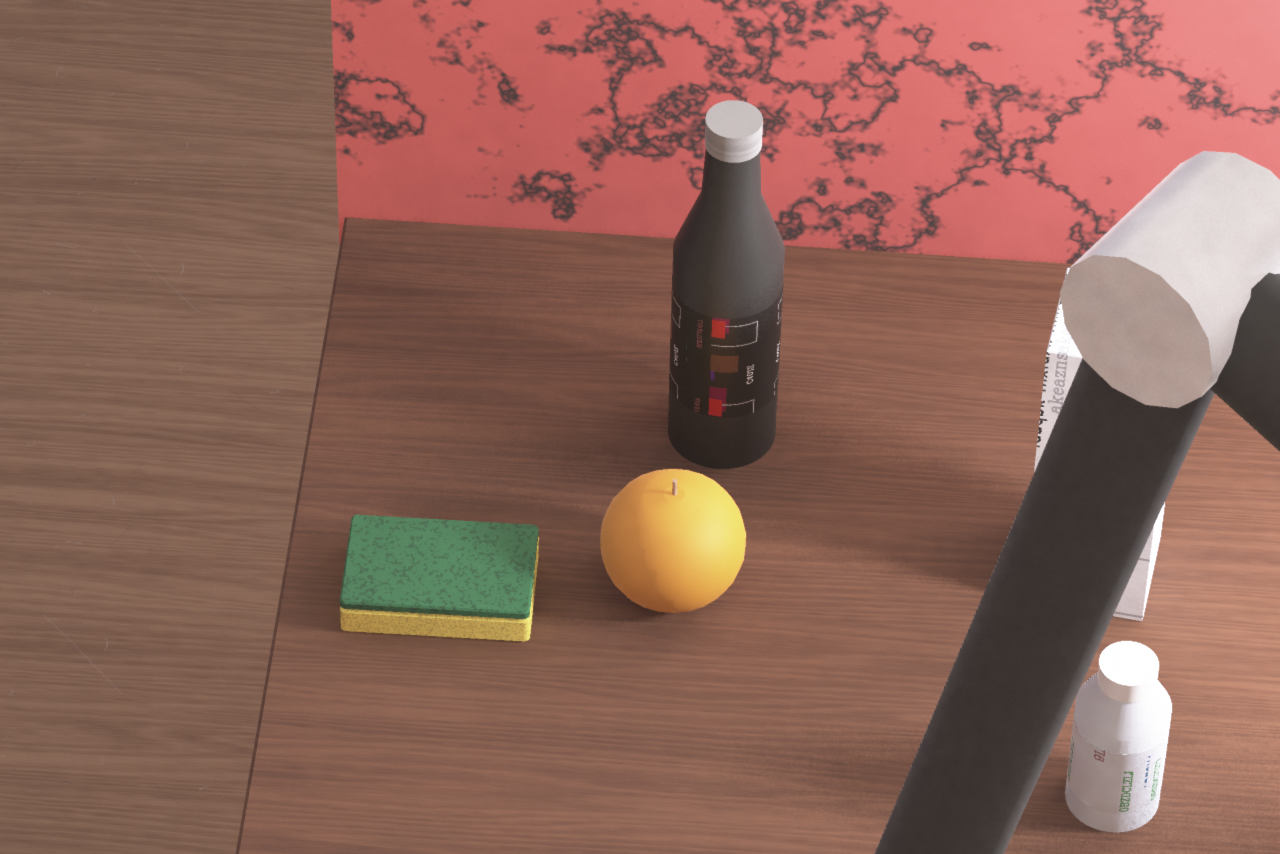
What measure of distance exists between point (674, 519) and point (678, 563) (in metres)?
0.023

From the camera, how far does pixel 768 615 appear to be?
106.94 inches

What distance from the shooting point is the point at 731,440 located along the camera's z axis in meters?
2.778

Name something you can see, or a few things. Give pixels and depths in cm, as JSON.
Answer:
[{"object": "bottle", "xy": [726, 303], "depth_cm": 270.3}]

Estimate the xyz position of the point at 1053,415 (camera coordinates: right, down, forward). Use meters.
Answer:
(0.214, -0.006, 2.625)

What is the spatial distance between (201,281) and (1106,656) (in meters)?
1.517

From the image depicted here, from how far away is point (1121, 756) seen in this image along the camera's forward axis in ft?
8.436

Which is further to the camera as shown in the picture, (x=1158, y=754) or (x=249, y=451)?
(x=249, y=451)

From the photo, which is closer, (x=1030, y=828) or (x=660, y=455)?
(x=1030, y=828)

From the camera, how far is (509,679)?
2.681 m

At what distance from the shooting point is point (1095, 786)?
2593 millimetres

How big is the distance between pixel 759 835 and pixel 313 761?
9.29 inches

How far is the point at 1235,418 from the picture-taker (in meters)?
2.828

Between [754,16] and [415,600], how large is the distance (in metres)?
0.411

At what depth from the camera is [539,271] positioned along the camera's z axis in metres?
2.902

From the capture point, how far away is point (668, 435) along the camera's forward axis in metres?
2.810

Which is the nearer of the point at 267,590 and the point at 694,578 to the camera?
the point at 694,578

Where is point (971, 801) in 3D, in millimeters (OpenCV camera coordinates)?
(141, 159, 2156)
